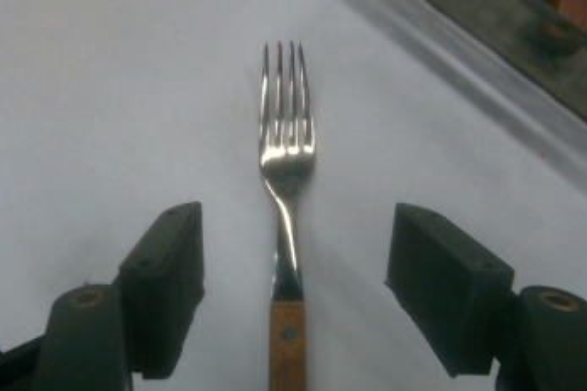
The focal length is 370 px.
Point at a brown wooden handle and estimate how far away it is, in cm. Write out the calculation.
Location: (286, 330)
Opposite edges: (269, 353), (305, 353)
Size in the image = 305 - 269 = 36 px
Real size ≈ 1.3 cm
Distance = focal length × real size / size in the image = 370 × 1.3 / 36 = 13.4 cm
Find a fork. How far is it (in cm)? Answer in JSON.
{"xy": [286, 143], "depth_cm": 16.3}
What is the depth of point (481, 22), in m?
0.154
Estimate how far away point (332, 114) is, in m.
0.164
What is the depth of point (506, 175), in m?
0.154
